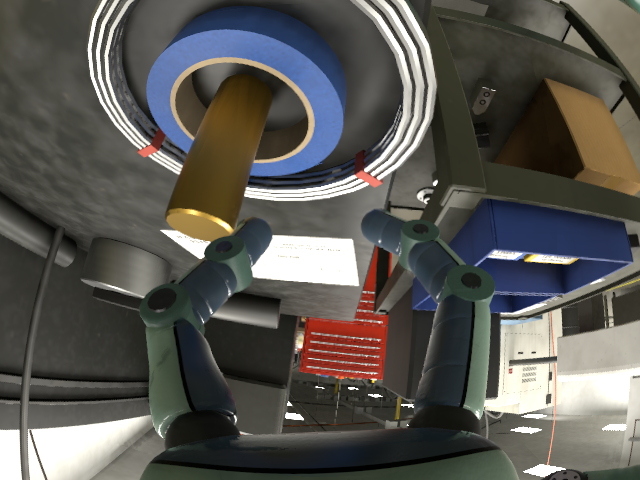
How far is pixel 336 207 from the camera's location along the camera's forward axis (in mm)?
284

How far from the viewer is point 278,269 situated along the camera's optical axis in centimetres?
50.7

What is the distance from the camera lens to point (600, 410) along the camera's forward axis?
8320 millimetres

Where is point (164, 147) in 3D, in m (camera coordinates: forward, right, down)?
(0.200, -0.118, -0.070)

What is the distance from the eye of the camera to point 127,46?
0.12 metres

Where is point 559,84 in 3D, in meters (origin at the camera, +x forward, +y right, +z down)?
(0.452, 0.527, -0.342)

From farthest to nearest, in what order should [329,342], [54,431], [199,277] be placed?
[54,431] → [329,342] → [199,277]

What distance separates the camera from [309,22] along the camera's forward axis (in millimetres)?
116

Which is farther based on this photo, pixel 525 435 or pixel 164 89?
pixel 525 435

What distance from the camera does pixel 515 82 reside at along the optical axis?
50.1cm

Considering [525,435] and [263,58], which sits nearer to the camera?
[263,58]

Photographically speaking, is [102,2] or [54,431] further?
[54,431]

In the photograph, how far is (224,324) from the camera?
1051mm

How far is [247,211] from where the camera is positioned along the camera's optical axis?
314 millimetres

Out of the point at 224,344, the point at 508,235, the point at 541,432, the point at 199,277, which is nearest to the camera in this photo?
the point at 199,277

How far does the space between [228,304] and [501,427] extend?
15.40 meters

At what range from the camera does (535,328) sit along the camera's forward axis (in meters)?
3.00

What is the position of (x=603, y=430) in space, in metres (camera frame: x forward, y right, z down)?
(6.105, 10.826, 7.275)

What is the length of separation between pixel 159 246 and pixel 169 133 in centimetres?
37.8

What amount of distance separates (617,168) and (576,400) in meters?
18.03

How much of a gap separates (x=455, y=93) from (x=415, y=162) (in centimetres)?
54.5

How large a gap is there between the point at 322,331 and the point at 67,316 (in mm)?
1717

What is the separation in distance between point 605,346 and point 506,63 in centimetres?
234.8
